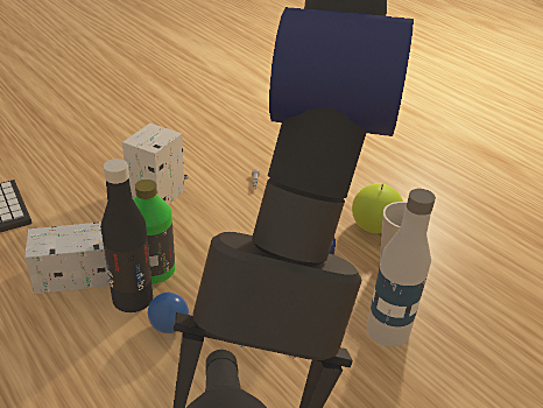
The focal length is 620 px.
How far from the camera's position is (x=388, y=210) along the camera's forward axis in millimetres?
963

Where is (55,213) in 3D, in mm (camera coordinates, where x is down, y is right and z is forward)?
(17, -373, 1052)

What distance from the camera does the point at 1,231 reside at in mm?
1002

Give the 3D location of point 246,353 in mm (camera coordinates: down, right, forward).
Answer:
(202, -34, 828)

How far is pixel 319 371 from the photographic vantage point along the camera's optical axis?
41.0 cm

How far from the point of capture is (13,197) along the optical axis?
105.6 centimetres

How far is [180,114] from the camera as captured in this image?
4.439 feet

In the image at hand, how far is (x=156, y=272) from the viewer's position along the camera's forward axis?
916mm

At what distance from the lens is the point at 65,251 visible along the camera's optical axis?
0.867 metres

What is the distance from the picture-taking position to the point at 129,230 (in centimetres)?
79.6

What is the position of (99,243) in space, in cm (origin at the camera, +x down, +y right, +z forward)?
(5.6, -24.9, 88.5)

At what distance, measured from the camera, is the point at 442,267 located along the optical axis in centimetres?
99.3
